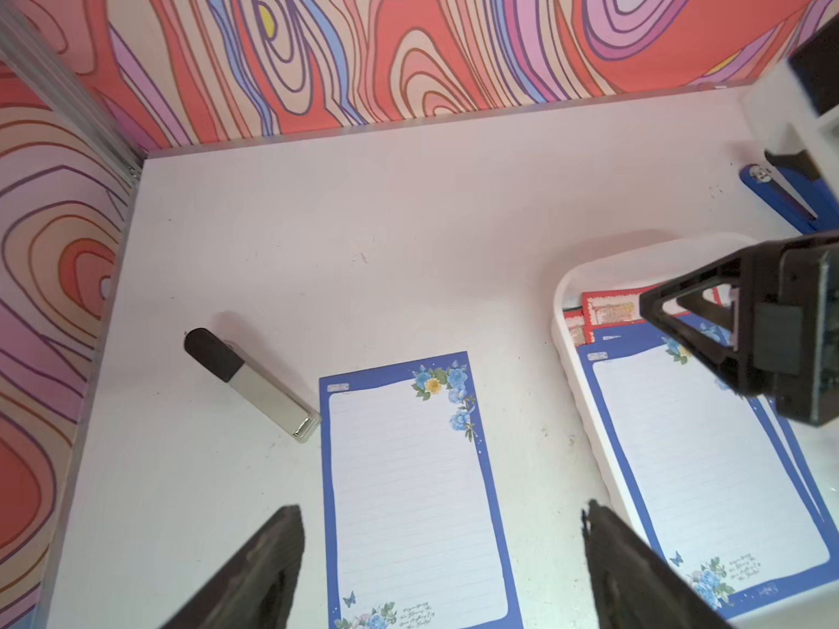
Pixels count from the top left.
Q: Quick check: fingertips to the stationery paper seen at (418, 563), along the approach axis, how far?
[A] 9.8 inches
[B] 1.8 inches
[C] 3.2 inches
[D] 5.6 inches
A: [D]
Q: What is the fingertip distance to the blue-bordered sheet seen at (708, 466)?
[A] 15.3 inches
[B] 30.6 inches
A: [A]
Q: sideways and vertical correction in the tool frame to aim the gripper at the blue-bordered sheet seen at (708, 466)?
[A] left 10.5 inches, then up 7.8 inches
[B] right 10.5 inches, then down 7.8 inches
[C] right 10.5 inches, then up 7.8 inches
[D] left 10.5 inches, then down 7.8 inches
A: [B]
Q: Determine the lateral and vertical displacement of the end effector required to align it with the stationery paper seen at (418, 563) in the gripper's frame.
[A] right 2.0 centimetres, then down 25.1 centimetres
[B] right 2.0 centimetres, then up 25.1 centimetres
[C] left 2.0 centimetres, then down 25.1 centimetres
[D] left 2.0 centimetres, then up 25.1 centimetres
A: [C]
